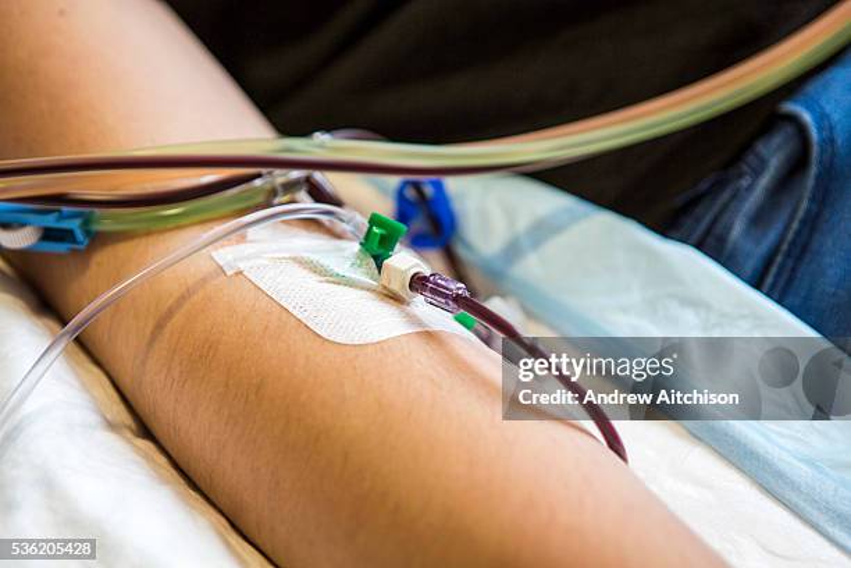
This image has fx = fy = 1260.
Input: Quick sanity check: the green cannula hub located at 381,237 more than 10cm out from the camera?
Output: yes
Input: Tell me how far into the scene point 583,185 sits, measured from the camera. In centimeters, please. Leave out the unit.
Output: 48.0
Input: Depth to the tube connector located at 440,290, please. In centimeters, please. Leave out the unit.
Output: 33.4
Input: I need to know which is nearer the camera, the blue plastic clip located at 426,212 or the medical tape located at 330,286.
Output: medical tape
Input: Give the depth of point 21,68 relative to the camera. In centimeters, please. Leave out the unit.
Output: 39.1
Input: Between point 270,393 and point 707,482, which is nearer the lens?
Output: point 270,393
